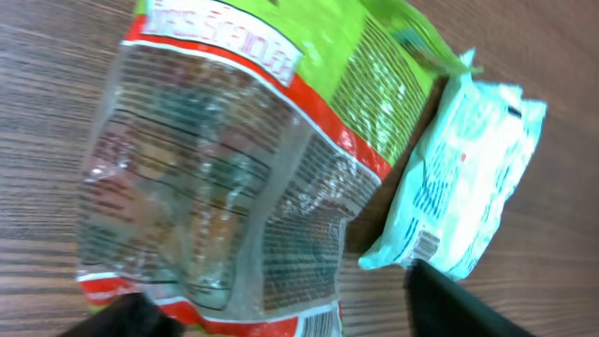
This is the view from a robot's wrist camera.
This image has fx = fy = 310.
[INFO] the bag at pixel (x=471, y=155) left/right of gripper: Right
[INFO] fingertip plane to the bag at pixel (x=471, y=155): 3.2 in
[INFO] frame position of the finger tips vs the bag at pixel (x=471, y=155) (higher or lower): Lower
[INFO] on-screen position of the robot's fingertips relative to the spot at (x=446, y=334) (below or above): Above
